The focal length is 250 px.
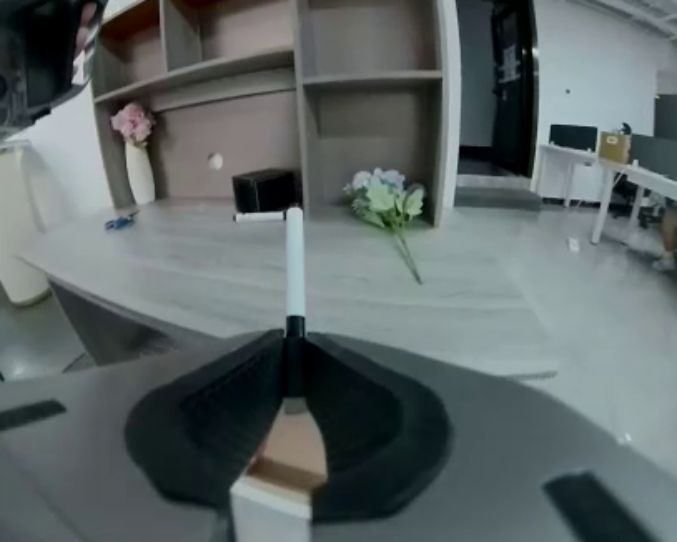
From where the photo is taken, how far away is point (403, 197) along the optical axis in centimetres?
45.7

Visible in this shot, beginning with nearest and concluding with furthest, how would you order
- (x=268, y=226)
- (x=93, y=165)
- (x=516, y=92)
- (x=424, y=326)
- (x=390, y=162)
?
(x=424, y=326) → (x=268, y=226) → (x=390, y=162) → (x=93, y=165) → (x=516, y=92)

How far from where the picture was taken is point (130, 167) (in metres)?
0.538

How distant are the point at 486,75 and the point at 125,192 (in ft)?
14.532

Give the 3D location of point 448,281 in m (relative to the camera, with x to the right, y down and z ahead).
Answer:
(0.140, 0.017, 0.320)

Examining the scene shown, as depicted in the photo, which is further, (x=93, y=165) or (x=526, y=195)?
(x=526, y=195)

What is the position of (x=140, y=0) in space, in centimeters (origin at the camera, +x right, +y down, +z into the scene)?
(-43.5, -59.1, 24.5)

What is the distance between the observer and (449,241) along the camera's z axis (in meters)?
0.415

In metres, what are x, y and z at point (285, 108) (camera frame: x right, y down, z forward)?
(-0.117, -0.374, 0.494)

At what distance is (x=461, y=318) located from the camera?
10.36 inches

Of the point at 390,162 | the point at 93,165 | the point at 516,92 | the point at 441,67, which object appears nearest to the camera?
the point at 441,67

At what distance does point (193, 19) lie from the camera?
0.352m

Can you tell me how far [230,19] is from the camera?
37.3 cm

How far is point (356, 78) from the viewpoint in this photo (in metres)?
0.342

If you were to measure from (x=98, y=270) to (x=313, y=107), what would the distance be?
500 millimetres

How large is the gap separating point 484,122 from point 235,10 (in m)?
4.045

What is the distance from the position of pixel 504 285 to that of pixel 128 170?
0.910 metres

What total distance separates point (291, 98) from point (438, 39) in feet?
1.102

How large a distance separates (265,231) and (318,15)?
48.9 cm

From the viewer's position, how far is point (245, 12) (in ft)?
1.191

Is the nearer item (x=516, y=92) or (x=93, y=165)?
(x=93, y=165)

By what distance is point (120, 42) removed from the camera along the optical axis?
372 millimetres

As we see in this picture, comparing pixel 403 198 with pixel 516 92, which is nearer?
pixel 403 198
